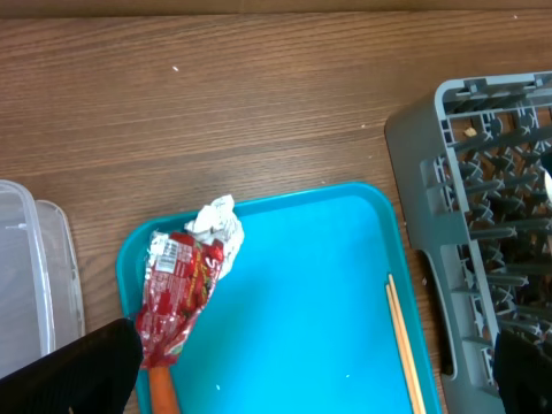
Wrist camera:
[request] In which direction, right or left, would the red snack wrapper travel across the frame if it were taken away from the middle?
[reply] Left.
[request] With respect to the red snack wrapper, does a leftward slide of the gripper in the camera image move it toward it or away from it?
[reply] Toward it.
